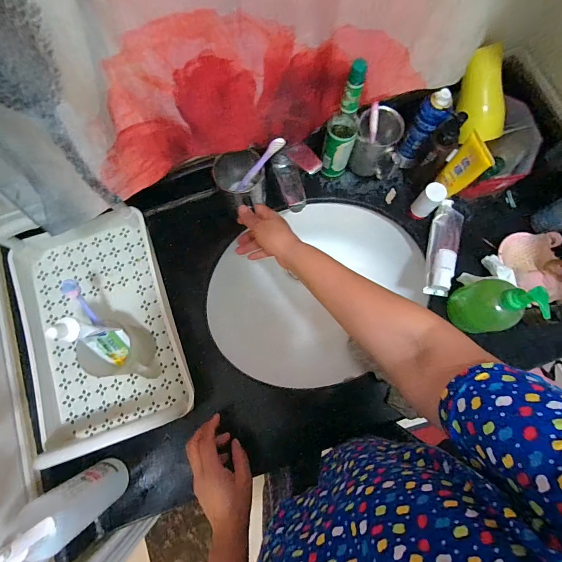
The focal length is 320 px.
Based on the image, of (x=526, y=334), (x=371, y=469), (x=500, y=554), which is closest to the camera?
(x=500, y=554)

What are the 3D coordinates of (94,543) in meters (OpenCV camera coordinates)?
(-0.289, 0.406, 0.488)

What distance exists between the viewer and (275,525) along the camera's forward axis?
349mm

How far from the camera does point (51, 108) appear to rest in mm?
296

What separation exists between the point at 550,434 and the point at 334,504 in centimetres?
19.3

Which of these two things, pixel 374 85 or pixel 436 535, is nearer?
pixel 436 535

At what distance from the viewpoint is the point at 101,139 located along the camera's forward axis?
14.19 inches

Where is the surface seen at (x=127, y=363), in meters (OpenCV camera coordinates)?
(-0.217, 0.117, 0.452)

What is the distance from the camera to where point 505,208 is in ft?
2.092

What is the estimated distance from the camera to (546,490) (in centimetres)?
19.7

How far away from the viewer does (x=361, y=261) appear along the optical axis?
752 mm

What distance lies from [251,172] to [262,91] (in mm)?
136

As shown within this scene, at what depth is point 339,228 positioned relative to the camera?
0.744m

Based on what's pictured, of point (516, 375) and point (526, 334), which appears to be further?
point (526, 334)

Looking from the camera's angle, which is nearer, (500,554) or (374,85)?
(500,554)

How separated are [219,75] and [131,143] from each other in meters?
0.135

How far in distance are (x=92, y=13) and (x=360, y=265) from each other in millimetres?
623

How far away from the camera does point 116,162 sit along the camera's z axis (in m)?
0.394

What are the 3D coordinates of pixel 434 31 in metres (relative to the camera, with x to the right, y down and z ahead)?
(0.197, -0.322, 0.430)

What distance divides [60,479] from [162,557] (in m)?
0.889

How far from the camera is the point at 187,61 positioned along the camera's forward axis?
363mm

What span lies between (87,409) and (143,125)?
433mm

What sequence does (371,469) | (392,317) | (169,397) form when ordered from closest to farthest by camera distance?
1. (371,469)
2. (392,317)
3. (169,397)
